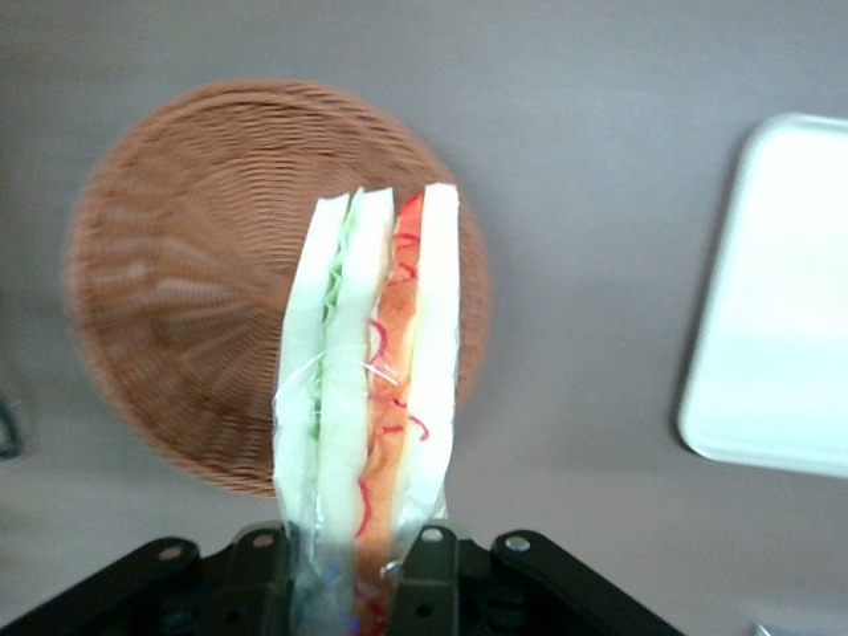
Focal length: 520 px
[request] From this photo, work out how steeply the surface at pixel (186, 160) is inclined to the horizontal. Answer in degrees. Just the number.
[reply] 51
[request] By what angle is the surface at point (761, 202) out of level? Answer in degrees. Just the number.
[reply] 0
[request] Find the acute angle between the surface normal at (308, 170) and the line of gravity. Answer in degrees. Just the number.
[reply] 2
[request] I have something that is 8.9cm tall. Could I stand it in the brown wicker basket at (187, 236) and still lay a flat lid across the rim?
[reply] no
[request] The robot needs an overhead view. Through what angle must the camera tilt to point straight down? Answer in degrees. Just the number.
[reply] 12
